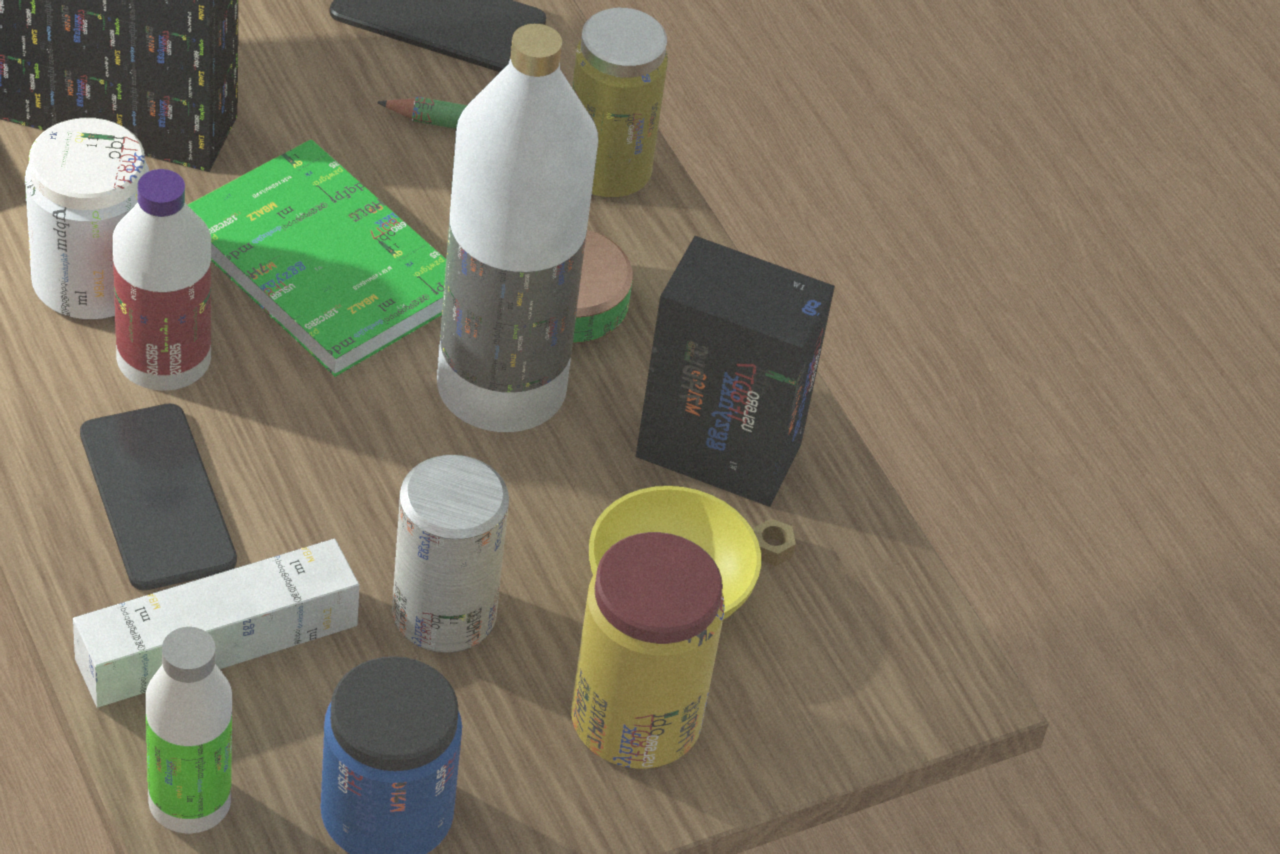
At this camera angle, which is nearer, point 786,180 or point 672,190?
point 672,190

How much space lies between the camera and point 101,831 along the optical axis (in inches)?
115.96

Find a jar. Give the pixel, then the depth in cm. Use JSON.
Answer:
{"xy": [647, 650], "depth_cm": 187.4}

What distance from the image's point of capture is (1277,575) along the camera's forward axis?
10.799 ft

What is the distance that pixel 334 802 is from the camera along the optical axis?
1876 mm

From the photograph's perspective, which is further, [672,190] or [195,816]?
[672,190]

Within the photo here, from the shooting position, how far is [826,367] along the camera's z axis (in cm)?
341.9

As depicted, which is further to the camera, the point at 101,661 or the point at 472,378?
the point at 472,378

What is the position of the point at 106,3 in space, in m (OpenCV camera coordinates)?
(-0.362, -0.287, 2.172)

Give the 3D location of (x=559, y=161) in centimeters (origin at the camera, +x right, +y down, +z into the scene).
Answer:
(-4.9, -16.3, 196.3)

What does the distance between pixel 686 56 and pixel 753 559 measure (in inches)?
68.87

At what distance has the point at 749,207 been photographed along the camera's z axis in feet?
11.702

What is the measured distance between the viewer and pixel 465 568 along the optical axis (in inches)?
76.56

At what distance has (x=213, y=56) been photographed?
2194mm

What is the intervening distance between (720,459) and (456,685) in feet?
0.795

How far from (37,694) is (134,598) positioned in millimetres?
1065

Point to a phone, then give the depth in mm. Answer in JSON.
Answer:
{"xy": [157, 496], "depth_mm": 2060}

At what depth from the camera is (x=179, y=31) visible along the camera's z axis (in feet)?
7.132

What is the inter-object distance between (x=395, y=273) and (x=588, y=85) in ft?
0.613
